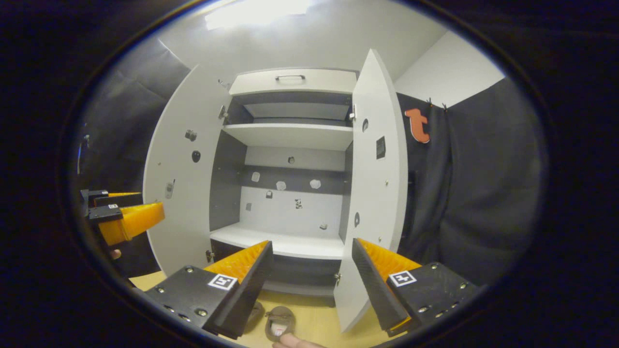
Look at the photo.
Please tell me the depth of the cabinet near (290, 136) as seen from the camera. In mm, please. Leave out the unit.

572

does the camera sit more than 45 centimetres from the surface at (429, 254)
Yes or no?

yes

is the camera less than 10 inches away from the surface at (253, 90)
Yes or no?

no

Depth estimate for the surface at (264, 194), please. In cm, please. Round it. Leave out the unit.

73

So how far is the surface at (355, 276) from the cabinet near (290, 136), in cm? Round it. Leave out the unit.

55

